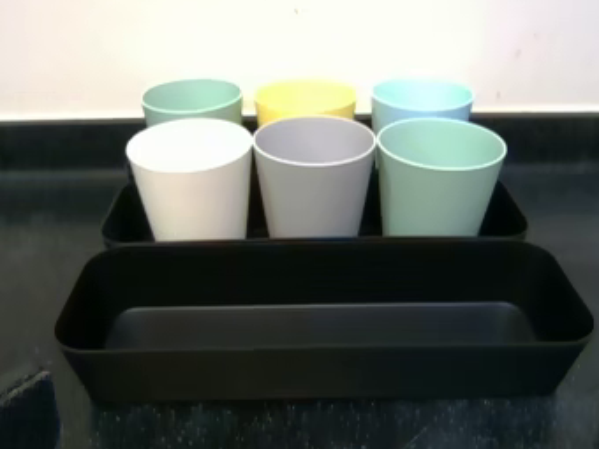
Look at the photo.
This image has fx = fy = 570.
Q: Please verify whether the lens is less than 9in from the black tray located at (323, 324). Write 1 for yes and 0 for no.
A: 0
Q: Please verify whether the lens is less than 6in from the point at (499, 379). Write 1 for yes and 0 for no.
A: 0
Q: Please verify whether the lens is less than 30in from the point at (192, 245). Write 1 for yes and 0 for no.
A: 1
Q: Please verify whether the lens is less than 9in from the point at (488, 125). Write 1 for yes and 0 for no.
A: 0
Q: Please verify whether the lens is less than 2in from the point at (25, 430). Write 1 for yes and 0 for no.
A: 0
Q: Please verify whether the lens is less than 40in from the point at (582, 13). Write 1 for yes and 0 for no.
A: 1
